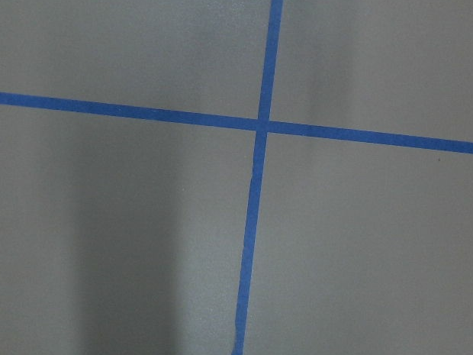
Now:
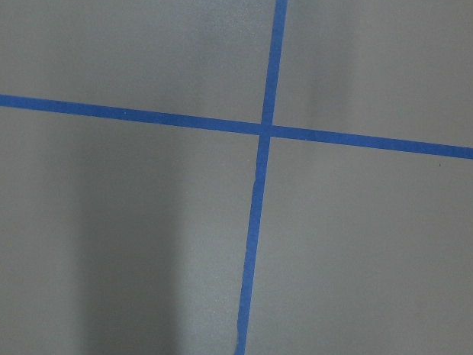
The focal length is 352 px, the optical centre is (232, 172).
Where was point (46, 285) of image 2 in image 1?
[41, 284]
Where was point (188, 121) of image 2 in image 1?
[183, 117]
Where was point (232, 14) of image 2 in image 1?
[227, 8]
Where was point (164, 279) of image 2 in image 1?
[161, 277]
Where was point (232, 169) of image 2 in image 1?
[228, 165]
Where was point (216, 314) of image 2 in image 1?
[213, 312]
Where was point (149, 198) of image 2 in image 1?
[144, 196]
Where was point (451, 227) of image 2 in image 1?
[451, 223]
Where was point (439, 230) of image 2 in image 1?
[439, 226]
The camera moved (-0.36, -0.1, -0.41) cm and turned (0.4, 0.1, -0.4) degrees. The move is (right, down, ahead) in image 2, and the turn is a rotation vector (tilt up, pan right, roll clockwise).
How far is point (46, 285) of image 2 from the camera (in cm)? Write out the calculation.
In image 1: (41, 284)
Lens distortion: small
Without the rotation = (41, 284) rotated by (-0.4, -0.1, 0.4) degrees = (39, 285)
Disparity in x = 39 - 46 = -7 px, too small to triangulate
Depth ≈ 31.9 cm
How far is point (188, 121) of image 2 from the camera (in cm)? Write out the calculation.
In image 1: (183, 117)
Lens distortion: small
Without the rotation = (183, 117) rotated by (-0.4, -0.1, 0.4) degrees = (183, 119)
Disparity in x = 183 - 188 = -5 px, too small to triangulate
Depth ≈ 30.9 cm
